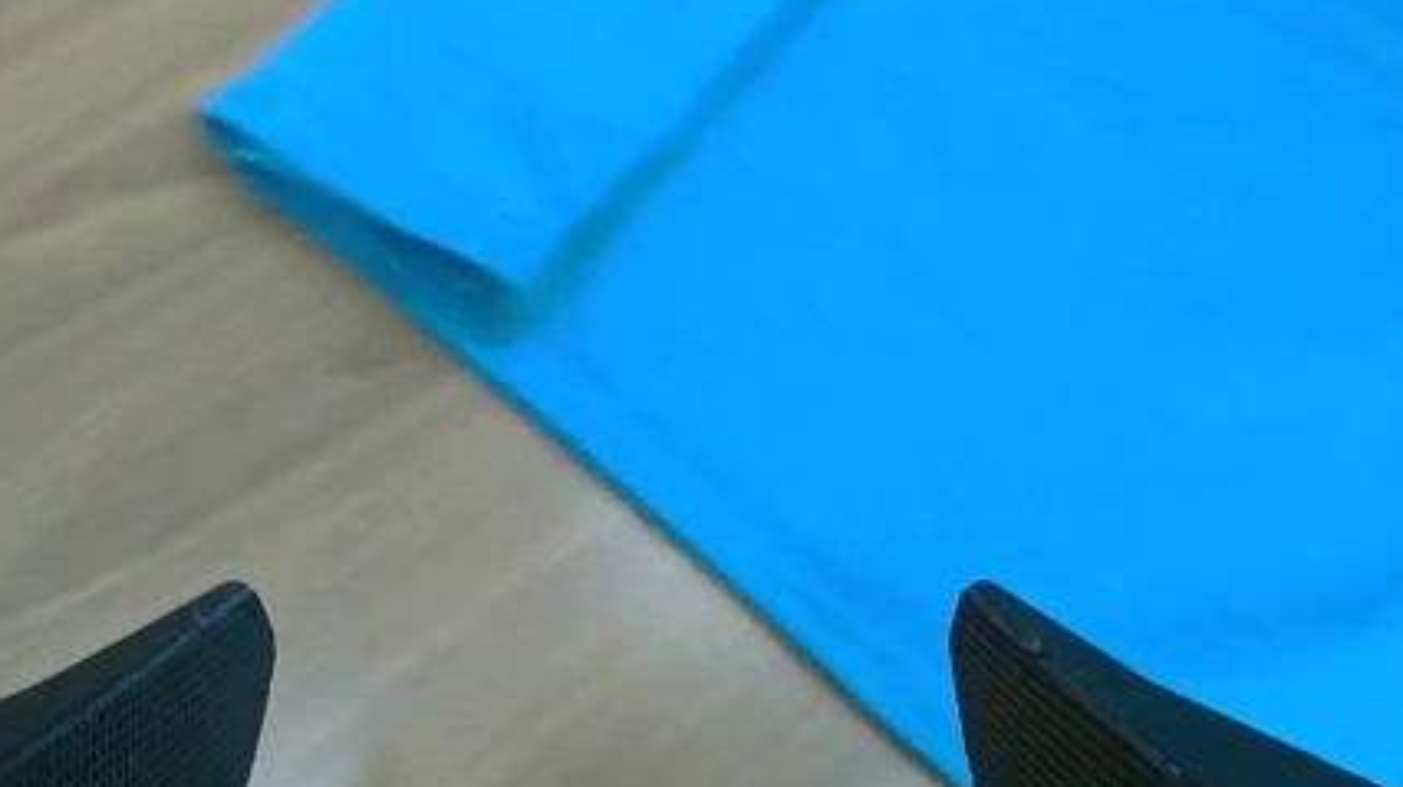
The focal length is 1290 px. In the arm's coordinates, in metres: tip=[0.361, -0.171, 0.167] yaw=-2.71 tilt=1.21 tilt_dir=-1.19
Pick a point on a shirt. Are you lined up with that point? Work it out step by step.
Shirt: pixel (1177, 136)
Spot straight below the gripper: (535, 749)
Offset right in the picture ≈ 0.171 m
Offset up in the picture ≈ 0.168 m
Picture right, in the arm's axes = (cos(yaw), sin(yaw)) = (cos(-2.71), sin(-2.71)) = (-0.908, -0.418)
Picture up, in the arm's axes = (-sin(yaw), cos(yaw)) = (0.418, -0.908)
Move = offset right × picture right + offset up × picture up = 0.171 × (-0.908, -0.418) + 0.168 × (0.418, -0.908) = (-0.085, -0.224) m
Goal = tip + move = (0.361, -0.171) + (-0.085, -0.224) = (0.276, -0.395) m
Distance to move = √((-0.085)² + (-0.224)²) = 0.240 m
Lined up (within 0.02 m)? 0.240 ≥ 0.02, so no
